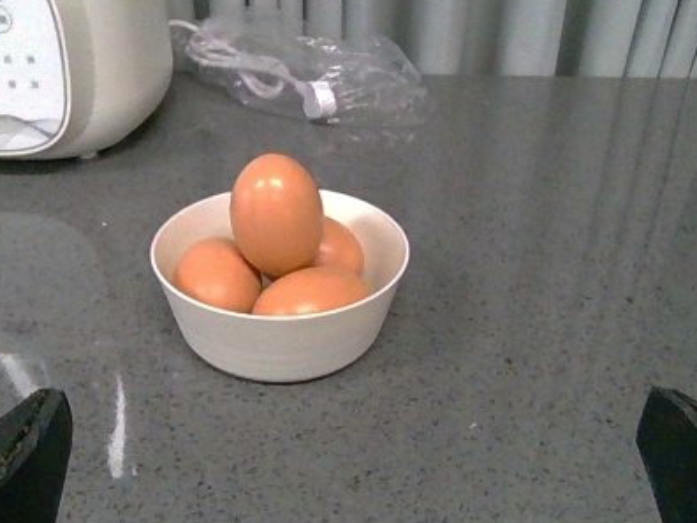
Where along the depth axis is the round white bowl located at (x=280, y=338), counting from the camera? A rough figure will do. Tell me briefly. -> It's roughly 284 millimeters from the lens.
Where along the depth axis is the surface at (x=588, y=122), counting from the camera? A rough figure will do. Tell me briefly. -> It's roughly 621 millimeters from the lens.
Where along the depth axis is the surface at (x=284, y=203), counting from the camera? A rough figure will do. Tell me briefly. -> It's roughly 302 millimeters from the lens.
